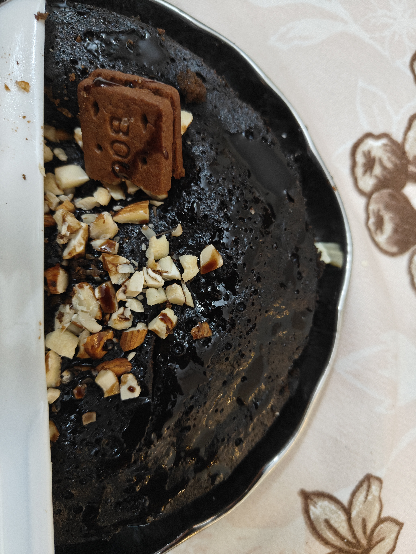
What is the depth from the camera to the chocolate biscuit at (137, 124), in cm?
14.0
